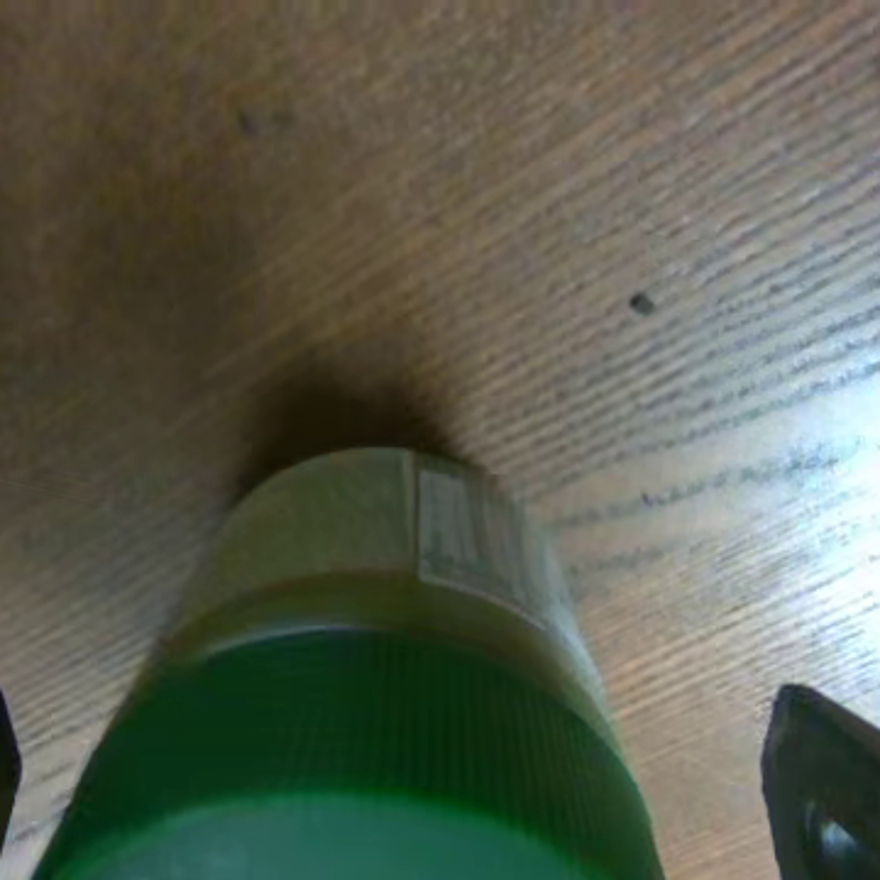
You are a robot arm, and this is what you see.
Q1. Estimate the distance from the camera to the jar at pixel (380, 661). I need it in centimetres.
A1. 7.9 cm.

Q2. how much do we translate the arm in the plane at right angles to the fingers to target the jar at pixel (380, 661)
I need it in centimetres.
A2. 0.1 cm to the left and 1.8 cm up.

